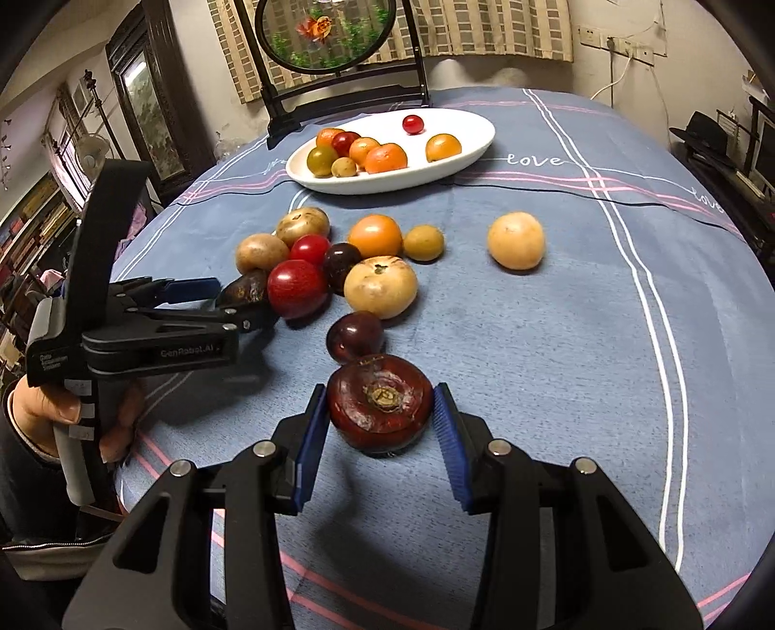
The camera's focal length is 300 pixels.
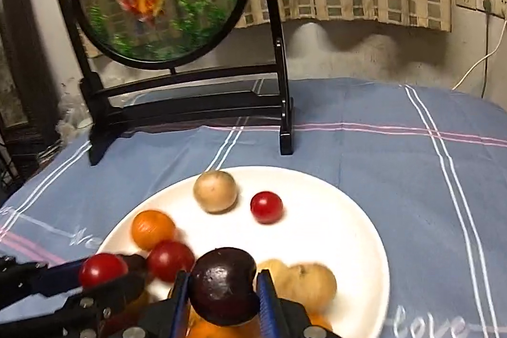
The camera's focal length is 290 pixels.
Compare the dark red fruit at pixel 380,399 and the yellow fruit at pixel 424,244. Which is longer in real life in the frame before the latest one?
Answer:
The dark red fruit.
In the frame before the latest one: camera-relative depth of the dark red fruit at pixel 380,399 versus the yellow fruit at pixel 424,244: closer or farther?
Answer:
Closer.
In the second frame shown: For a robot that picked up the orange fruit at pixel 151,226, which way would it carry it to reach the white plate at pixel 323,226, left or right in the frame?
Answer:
Right.
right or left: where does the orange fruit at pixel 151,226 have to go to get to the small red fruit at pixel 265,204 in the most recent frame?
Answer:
Right.
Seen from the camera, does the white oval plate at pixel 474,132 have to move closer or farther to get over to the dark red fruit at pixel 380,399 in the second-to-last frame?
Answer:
Closer.
